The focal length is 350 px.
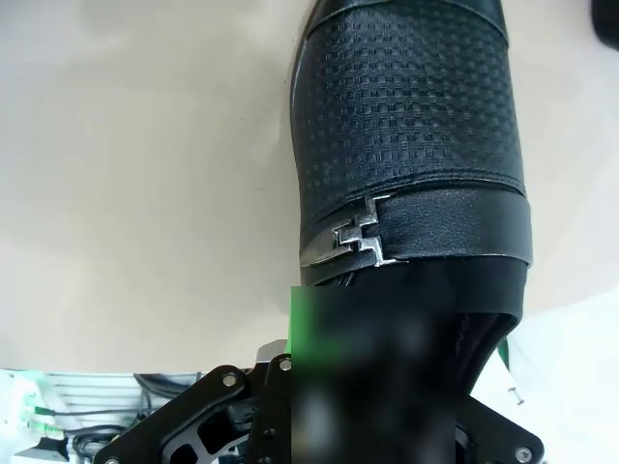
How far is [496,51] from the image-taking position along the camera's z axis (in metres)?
0.119

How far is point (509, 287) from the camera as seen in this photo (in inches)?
4.43

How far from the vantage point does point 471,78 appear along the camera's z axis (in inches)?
4.52

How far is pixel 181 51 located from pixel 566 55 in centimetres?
24.5

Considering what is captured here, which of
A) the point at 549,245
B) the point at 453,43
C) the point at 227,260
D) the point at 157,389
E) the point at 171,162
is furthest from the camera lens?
the point at 157,389

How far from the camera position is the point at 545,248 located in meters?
0.288

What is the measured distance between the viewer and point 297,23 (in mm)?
137

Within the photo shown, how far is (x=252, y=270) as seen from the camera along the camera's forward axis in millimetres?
211

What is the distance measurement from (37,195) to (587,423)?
95.2 cm

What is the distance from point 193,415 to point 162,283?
5.10 inches

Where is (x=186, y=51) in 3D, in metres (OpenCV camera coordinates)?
(-0.054, -0.084, 0.131)

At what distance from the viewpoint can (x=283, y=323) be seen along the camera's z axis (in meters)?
0.246

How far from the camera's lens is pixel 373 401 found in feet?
0.257

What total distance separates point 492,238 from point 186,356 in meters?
0.220

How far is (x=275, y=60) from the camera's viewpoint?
0.145 meters

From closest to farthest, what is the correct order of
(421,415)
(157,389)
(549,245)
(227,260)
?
1. (421,415)
2. (227,260)
3. (549,245)
4. (157,389)

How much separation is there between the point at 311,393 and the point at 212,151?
12.4cm

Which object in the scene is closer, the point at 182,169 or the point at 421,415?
the point at 421,415

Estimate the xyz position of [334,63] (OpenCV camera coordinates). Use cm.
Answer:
(0.9, -7.1, 12.6)

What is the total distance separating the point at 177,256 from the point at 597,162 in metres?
0.357

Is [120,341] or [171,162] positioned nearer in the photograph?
[171,162]

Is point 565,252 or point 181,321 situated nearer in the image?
point 181,321

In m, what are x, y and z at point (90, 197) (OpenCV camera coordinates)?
(-0.113, -0.023, 0.156)
